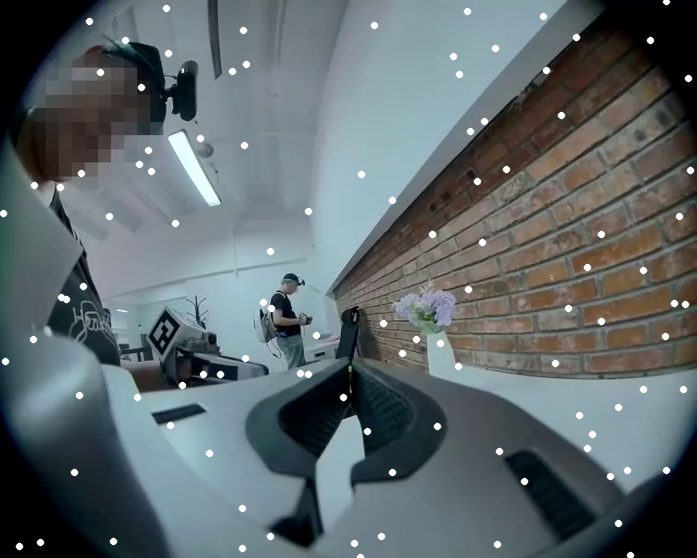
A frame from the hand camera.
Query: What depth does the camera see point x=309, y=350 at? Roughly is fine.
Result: 177 cm
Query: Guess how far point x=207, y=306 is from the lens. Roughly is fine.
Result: 226 cm
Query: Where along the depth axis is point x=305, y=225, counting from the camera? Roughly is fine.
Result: 308 cm
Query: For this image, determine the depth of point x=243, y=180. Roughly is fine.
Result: 204 cm
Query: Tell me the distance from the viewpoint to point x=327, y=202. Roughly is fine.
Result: 160 cm
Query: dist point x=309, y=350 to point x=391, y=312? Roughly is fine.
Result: 119 cm
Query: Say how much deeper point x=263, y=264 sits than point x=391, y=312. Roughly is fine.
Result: 165 cm
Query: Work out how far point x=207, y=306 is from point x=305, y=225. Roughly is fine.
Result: 232 cm
